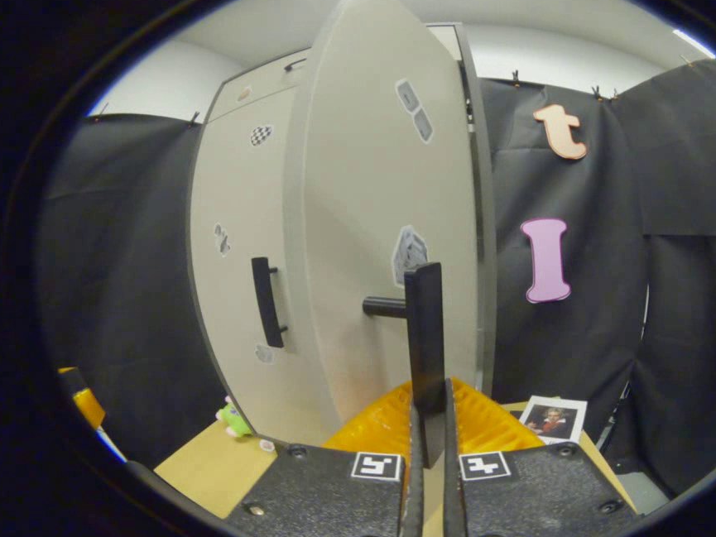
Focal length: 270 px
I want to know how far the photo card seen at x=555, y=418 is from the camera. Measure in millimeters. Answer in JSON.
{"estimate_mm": 416}
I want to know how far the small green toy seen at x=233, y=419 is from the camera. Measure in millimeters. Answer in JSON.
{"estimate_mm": 619}
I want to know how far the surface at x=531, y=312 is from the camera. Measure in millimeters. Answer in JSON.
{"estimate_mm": 720}
